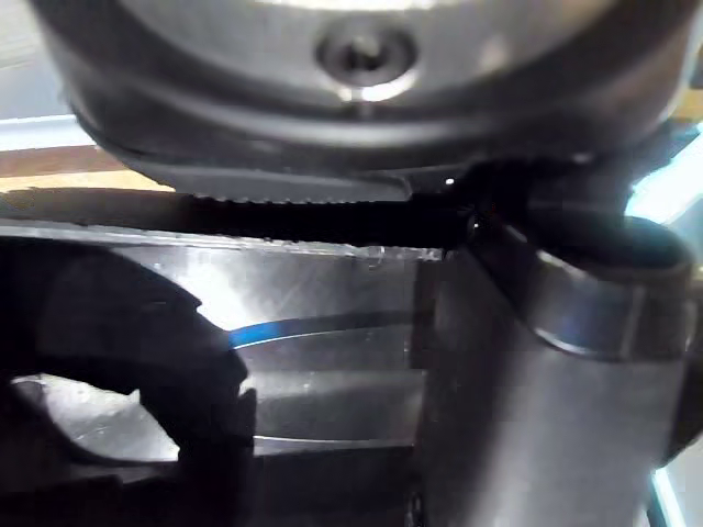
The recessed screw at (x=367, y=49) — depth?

4 centimetres

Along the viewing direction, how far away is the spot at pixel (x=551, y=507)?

5 centimetres

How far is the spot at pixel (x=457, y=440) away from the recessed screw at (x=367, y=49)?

6 centimetres

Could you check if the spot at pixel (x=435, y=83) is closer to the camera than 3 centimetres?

No

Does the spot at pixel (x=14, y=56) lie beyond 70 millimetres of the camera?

Yes

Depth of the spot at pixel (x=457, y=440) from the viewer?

6 centimetres

